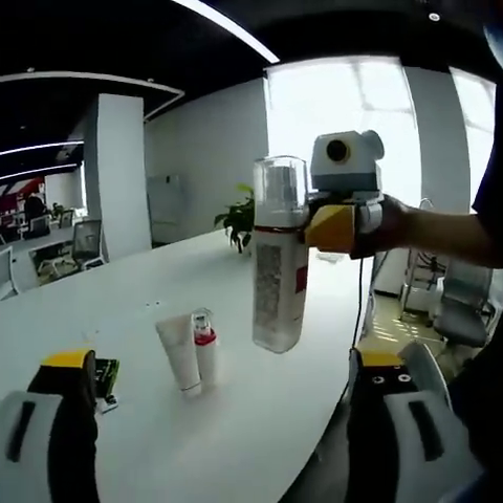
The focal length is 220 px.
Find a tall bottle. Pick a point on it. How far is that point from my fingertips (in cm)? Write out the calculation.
Where the fingertips would meet: at (218, 336), depth ≈ 12.4 cm
Tall bottle: at (280, 177), depth ≈ 11.3 cm
Ahead = object depth − fingertip depth = 11.3 − 12.4 = -1.1 cm
Right of the fingertips ≈ 3.4 cm
Down from the fingertips ≈ -9.1 cm
Straight-line distance = √(ahead² + right² + down²) = √((-1.1)² + 3.4² + (-9.1)²) = 9.8 cm
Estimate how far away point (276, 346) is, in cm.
13.4
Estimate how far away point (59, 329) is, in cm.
51.7
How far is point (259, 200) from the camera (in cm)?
12.2
